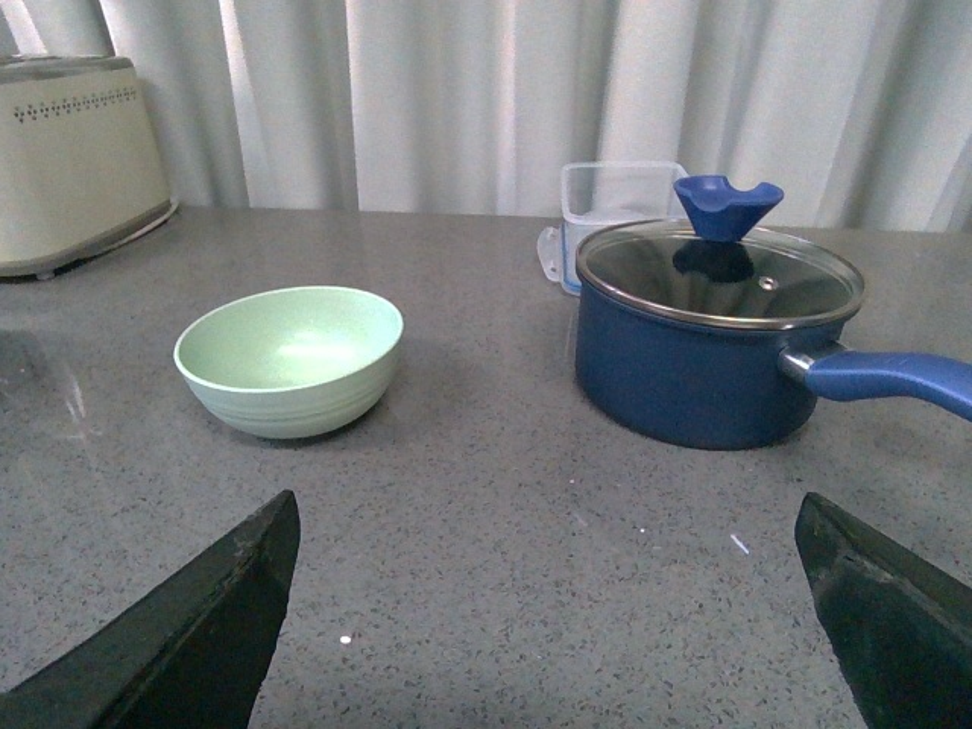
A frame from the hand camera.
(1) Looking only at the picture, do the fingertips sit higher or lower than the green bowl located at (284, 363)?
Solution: The fingertips are lower in the picture.
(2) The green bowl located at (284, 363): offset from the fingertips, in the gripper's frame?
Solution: Move the gripper 15.2 cm left, 13.9 cm down and 29.7 cm forward.
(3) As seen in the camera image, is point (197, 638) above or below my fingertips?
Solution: Point (197, 638) appears below the fingertips in the camera image.
